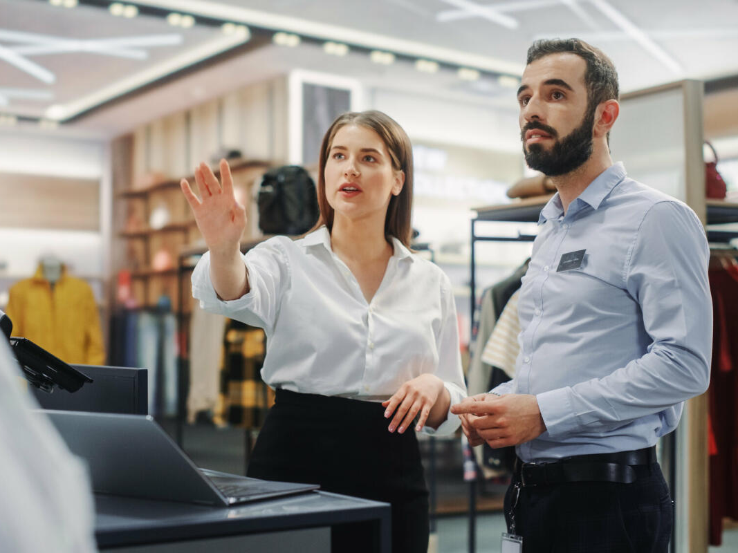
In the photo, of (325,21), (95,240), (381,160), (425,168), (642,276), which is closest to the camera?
(642,276)

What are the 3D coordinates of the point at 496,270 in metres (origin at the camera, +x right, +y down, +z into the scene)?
(1.46, -0.07, 9.23)

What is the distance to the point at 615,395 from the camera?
59.9 inches

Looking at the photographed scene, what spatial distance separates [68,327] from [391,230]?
15.2ft

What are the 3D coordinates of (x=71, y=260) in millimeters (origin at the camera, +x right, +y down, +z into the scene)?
(-4026, -211, 10898)

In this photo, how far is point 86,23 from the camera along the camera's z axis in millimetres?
6661

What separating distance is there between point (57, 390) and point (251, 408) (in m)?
3.40

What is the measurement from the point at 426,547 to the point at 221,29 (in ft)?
19.0

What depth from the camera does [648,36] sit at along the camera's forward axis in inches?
280

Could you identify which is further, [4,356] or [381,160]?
[381,160]

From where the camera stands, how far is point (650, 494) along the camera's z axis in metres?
1.61

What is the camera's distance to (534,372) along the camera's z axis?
5.57ft

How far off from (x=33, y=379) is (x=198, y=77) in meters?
7.54

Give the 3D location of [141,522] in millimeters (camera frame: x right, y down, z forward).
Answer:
(-284, 307, 1007)

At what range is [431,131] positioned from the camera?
9.09 m

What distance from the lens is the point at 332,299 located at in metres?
1.93

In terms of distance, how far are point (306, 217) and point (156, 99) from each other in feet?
19.2

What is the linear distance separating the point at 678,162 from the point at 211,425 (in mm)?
6857

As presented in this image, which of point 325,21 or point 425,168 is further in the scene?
point 425,168

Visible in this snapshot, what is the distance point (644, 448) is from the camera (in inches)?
64.0

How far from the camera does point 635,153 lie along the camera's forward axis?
3382 millimetres

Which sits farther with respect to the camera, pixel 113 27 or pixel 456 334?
pixel 113 27

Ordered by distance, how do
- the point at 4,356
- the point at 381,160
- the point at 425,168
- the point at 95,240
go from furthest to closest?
the point at 95,240
the point at 425,168
the point at 381,160
the point at 4,356
